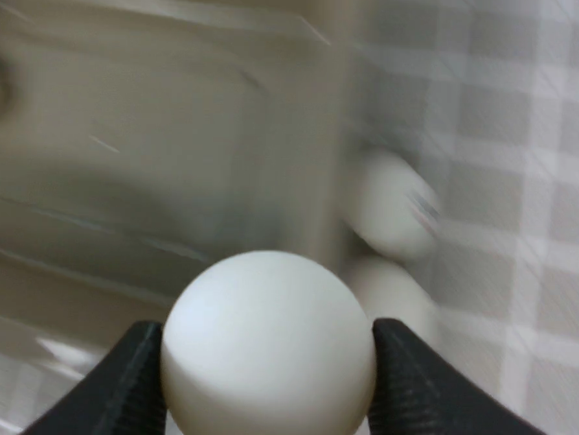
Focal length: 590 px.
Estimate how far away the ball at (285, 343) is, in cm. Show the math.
Real span ≈ 3.7 cm
Edge pixels: (162, 343), (373, 343)
Span in pixels = 373 - 162 = 211 px
Distance = focal length × real span / span in pixels = 590 × 3.7 / 211 = 10.3 cm
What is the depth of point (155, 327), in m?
0.112
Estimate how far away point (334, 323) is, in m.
0.099
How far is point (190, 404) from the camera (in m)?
0.096
